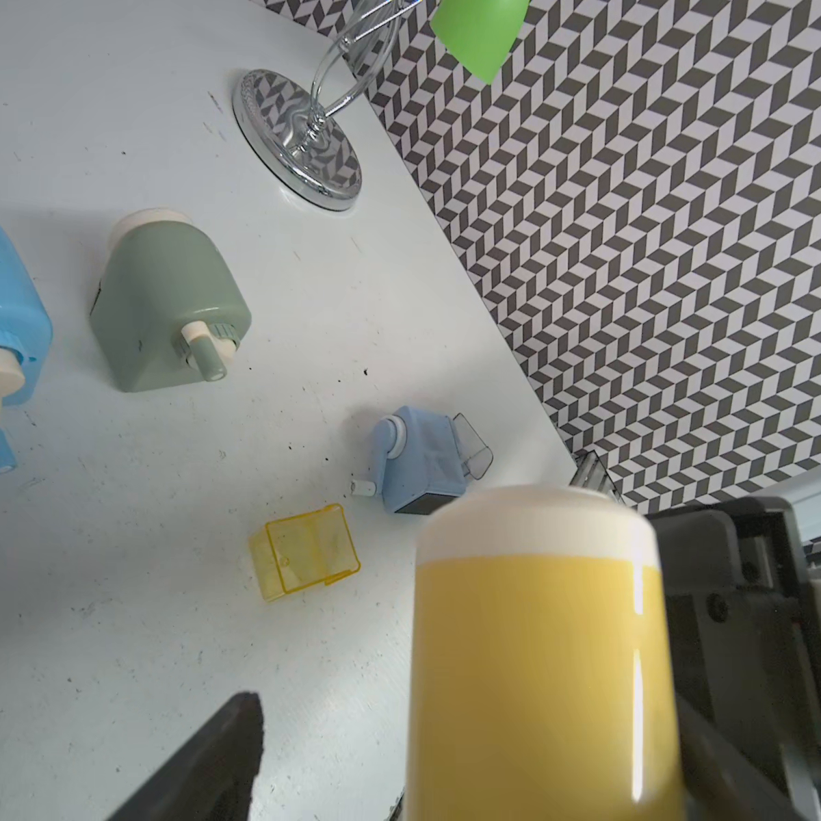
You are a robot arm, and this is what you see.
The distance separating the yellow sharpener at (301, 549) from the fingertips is 258 millimetres.
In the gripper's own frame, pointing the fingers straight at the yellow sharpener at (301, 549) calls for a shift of 92 millimetres left and 131 millimetres down.
